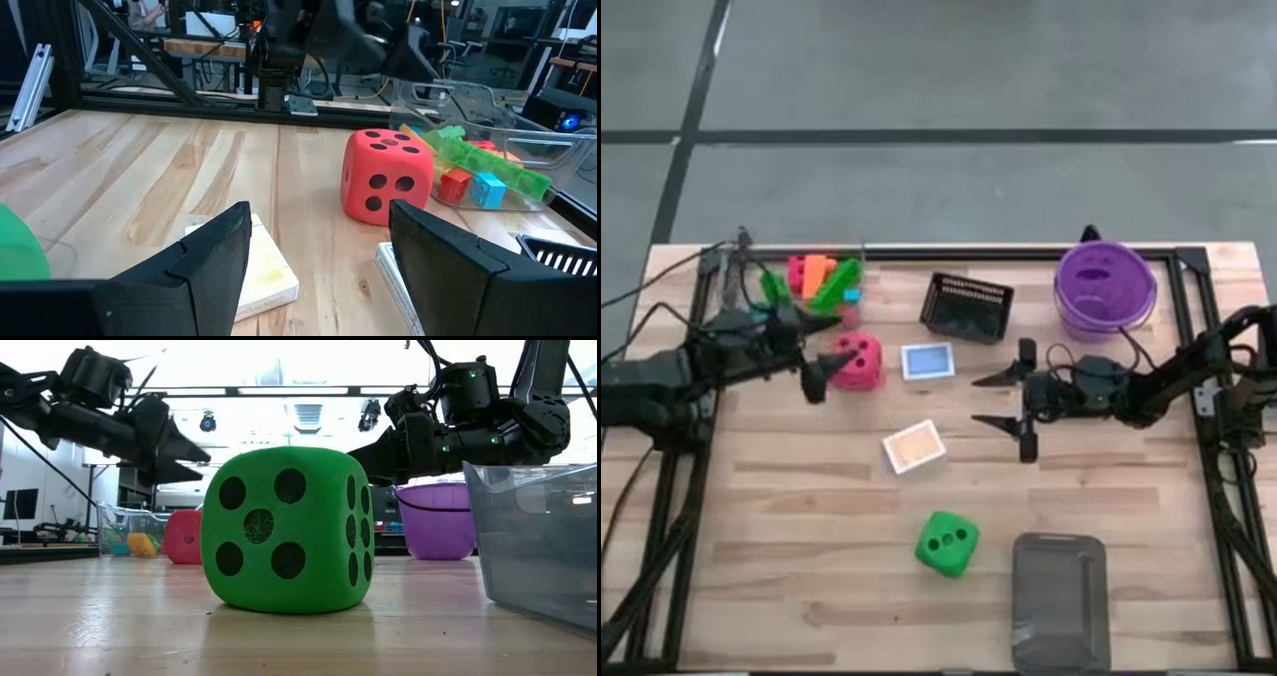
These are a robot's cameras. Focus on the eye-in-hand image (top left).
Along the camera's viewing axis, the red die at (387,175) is 29.0 cm out.
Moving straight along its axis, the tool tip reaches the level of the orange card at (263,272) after 9.0 cm.
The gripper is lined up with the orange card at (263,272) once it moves 3.7 cm to the left and 10.1 cm down.
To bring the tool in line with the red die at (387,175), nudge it right.
